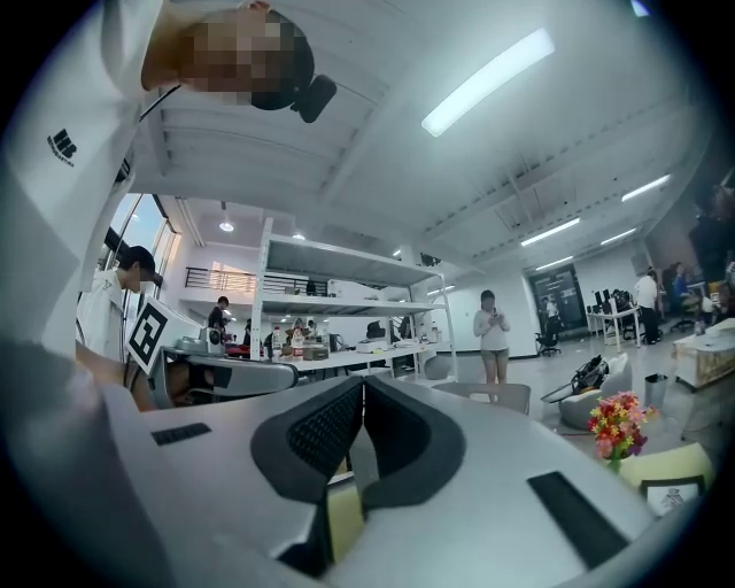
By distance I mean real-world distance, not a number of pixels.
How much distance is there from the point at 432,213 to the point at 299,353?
8.988ft

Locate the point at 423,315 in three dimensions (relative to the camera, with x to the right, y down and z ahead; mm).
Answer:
(797, 354, 2290)

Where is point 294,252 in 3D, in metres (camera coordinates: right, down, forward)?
(-0.589, -0.313, 1.356)

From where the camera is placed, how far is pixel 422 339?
194.3cm

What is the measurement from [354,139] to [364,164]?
1.228 feet

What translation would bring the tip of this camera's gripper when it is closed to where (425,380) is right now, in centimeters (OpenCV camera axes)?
(70.1, 100.2, 168.8)

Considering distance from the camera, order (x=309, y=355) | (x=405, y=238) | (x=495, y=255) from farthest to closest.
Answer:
(x=495, y=255)
(x=405, y=238)
(x=309, y=355)

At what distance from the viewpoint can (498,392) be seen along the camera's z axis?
0.335 metres

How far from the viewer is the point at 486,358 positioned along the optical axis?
1877 millimetres

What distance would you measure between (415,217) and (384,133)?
5.028 ft

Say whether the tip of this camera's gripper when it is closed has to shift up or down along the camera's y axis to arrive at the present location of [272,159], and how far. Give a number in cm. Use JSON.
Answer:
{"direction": "up", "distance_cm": 148.4}

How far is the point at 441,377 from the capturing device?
5.716ft

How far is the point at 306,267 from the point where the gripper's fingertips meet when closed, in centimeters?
172.0

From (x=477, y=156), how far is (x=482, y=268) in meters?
4.073

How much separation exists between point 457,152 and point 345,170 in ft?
4.239

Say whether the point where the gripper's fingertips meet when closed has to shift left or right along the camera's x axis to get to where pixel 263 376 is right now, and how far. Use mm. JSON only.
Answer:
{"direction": "left", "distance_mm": 90}

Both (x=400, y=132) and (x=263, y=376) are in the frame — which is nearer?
(x=263, y=376)

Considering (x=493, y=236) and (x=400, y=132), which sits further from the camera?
(x=493, y=236)

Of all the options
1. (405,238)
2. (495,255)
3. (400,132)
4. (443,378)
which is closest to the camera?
(400,132)

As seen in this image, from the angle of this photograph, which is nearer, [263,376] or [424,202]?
[263,376]

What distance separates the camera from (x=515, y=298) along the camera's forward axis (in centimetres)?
413.0

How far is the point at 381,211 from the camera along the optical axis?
254.4 centimetres

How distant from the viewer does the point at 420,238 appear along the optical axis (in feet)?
10.176

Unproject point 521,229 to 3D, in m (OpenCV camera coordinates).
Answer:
(3.403, -1.317, 2.866)

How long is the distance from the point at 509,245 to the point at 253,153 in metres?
5.095

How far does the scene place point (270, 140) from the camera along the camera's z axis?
1.270 meters

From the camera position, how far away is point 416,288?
2.549 metres
